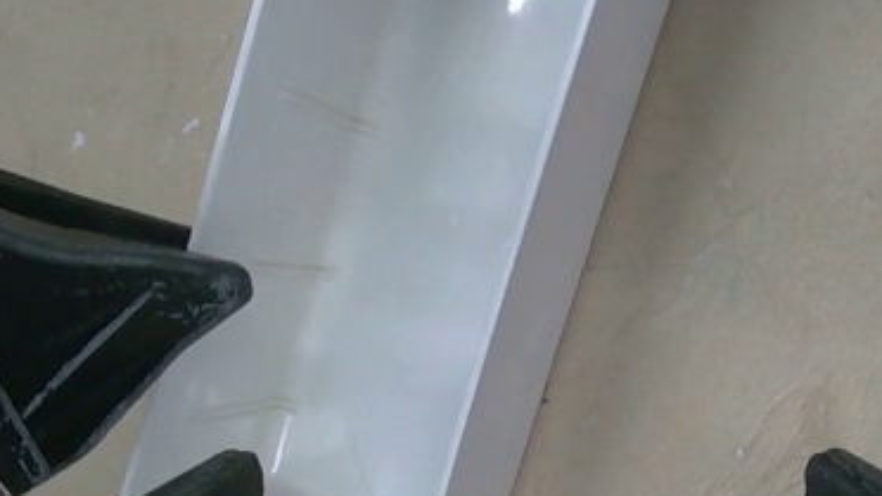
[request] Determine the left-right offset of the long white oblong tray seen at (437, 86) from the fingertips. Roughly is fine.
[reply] Left: 4 cm.
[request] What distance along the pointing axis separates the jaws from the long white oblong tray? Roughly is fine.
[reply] Approximately 21 cm.
